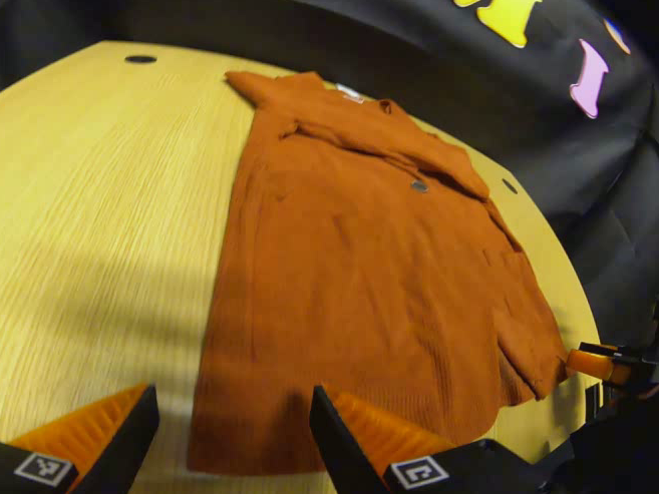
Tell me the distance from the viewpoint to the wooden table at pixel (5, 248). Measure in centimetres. 10.7
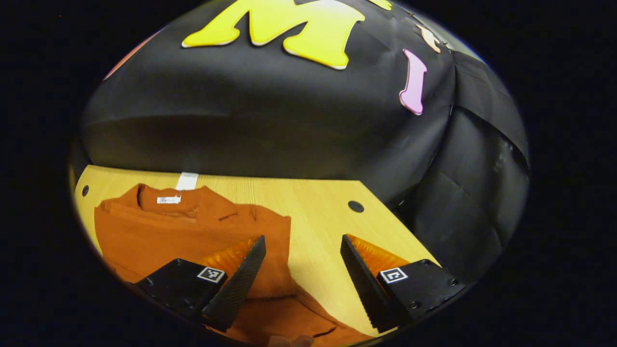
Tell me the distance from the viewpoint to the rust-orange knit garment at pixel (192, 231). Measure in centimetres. 18.2
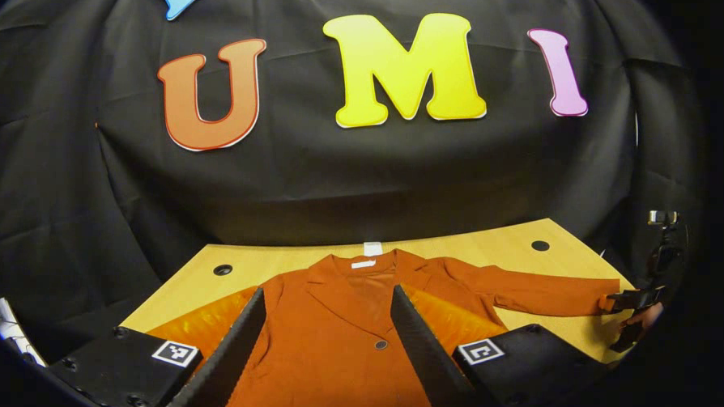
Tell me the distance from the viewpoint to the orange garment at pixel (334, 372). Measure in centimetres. 27.6
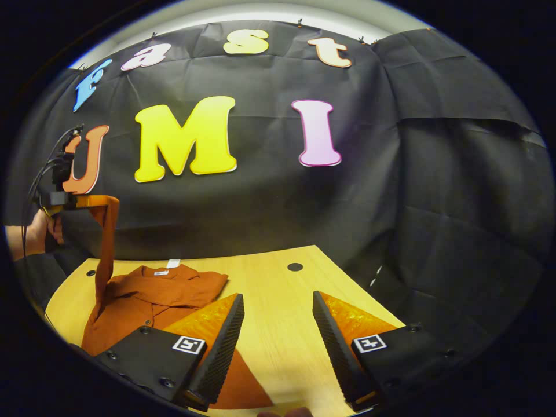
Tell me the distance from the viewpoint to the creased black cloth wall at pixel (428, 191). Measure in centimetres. 55.5
